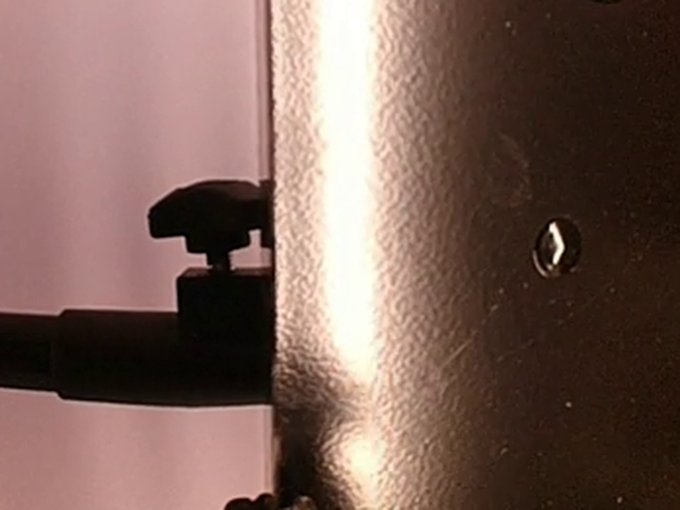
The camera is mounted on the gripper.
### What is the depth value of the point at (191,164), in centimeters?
65

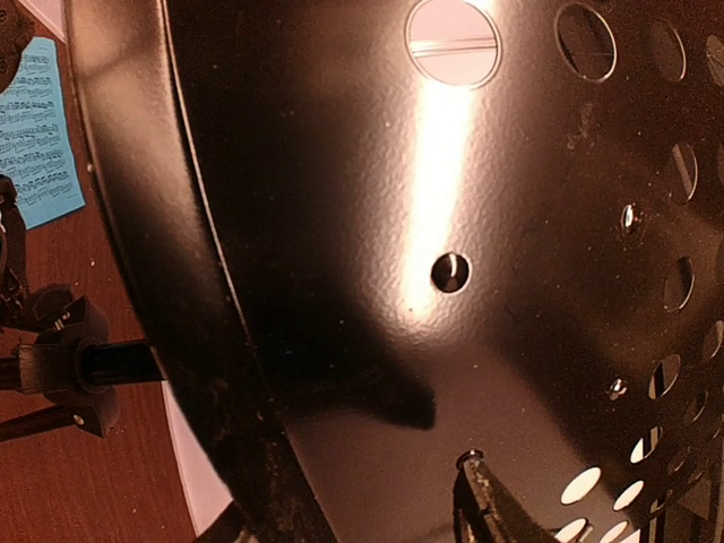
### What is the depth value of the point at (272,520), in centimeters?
7

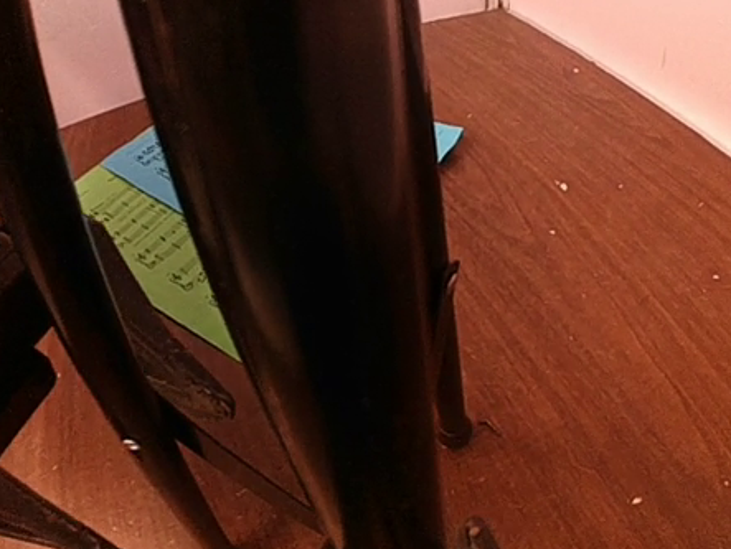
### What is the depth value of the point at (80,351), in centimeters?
10

